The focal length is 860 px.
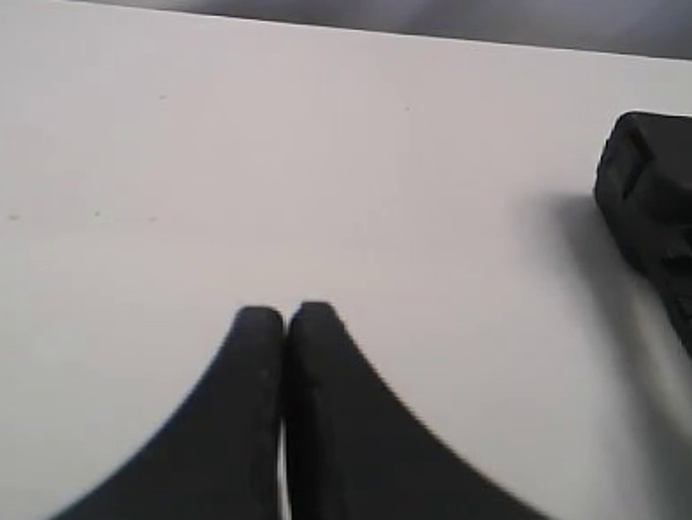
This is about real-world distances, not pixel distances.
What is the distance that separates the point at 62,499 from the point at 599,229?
0.32m

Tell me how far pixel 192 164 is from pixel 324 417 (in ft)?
1.38

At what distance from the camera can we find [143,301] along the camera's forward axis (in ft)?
1.31

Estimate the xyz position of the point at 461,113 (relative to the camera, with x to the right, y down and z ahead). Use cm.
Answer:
(7.7, -9.9, 58.2)

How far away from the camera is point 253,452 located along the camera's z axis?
80 millimetres

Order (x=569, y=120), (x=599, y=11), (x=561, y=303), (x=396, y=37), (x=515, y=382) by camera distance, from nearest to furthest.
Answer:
1. (x=515, y=382)
2. (x=561, y=303)
3. (x=569, y=120)
4. (x=396, y=37)
5. (x=599, y=11)

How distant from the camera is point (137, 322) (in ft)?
1.27

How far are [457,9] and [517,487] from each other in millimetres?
630

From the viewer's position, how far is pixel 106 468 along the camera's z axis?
32.7 cm

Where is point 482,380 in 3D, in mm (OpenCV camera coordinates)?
(58, 51, 387)

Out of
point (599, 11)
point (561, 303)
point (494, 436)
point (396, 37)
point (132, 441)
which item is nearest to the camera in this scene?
point (132, 441)

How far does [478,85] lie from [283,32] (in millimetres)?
158

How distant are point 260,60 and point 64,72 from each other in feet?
0.46

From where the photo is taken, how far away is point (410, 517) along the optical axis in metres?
0.07

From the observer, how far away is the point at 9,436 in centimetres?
33.2

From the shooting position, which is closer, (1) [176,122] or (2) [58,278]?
(2) [58,278]

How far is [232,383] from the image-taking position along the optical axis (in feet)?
0.30

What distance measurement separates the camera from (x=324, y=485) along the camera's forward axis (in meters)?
0.08

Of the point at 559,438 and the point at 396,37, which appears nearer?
the point at 559,438

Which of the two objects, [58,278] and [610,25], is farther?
[610,25]

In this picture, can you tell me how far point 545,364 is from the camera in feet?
1.31

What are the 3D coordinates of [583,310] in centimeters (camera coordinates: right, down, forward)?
(11.4, 2.3, 43.4)

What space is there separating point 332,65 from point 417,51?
0.246ft
